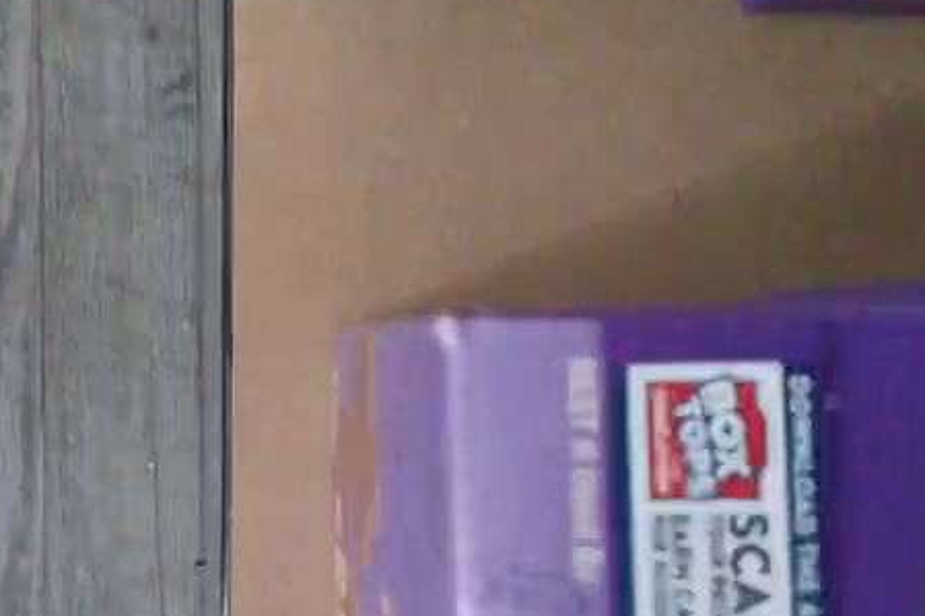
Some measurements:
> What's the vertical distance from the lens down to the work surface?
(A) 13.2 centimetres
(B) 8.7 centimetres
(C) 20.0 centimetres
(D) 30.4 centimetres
D
